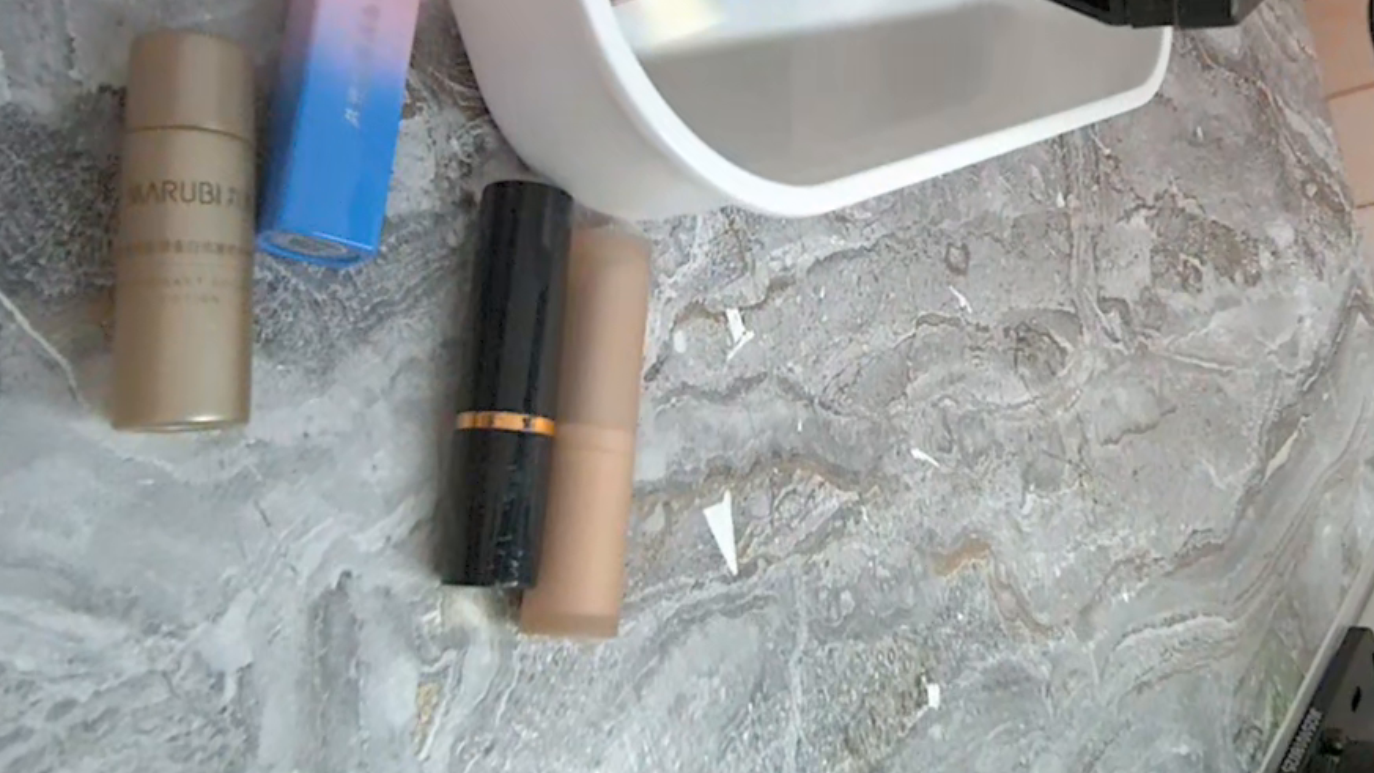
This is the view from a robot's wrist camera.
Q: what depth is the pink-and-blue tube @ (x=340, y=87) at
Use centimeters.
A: 19.6 cm
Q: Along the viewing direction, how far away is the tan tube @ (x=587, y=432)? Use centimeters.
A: 22.3 cm
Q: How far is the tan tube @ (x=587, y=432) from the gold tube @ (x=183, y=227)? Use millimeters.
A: 84 mm
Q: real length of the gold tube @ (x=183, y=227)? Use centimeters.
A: 6.3 cm
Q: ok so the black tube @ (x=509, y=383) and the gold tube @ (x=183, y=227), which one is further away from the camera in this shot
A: the black tube
